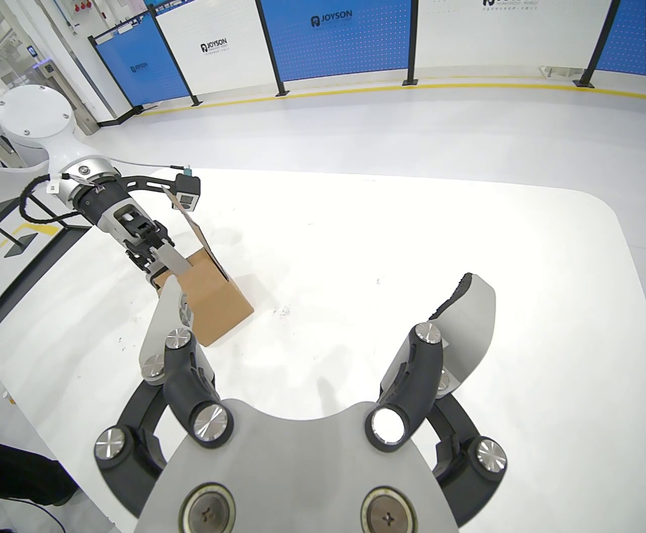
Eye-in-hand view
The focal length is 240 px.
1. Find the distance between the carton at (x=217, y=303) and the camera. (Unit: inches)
That's 11.9 in.
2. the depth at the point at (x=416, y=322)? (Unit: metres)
The depth is 0.283 m.
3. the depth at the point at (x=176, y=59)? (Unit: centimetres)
Somewhere near 285.9 cm.
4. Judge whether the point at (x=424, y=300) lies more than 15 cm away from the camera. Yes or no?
yes
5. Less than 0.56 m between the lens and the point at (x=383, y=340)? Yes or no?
yes
